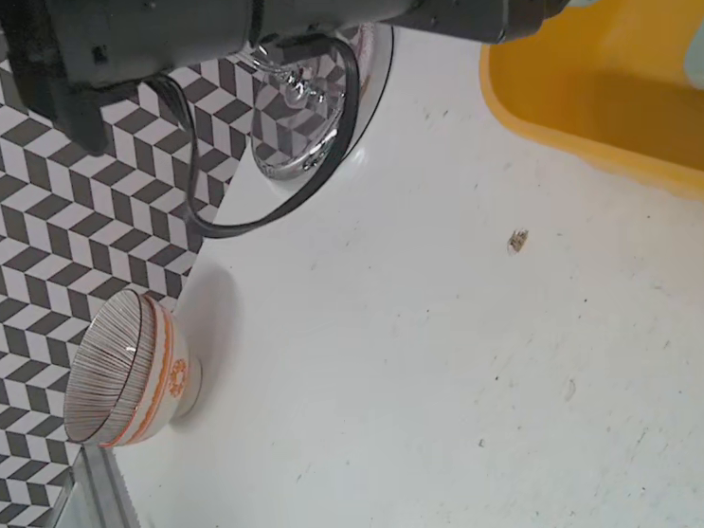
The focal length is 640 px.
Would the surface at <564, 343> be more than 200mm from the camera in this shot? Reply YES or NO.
YES.
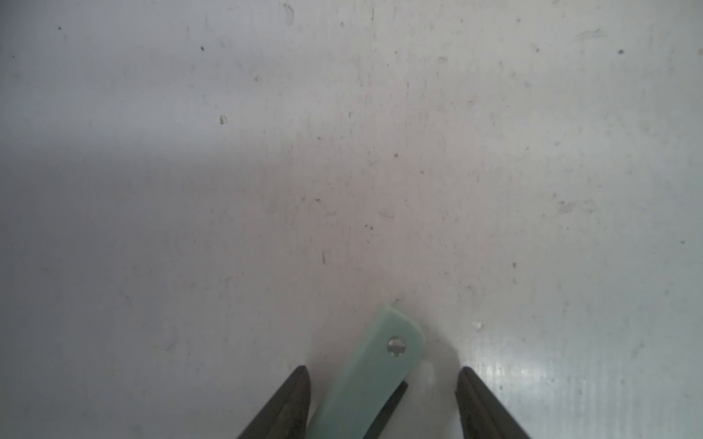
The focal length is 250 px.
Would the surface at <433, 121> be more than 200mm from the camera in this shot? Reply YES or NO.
NO.
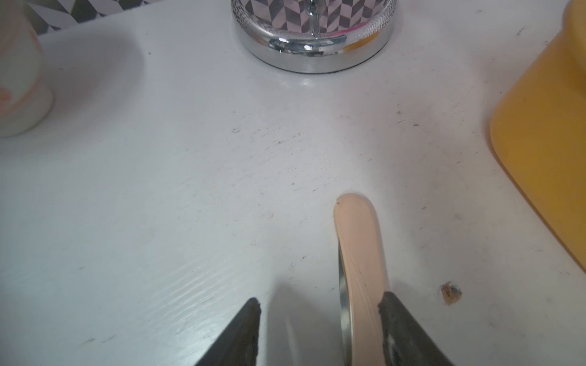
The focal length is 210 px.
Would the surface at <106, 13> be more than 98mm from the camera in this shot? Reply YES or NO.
YES.
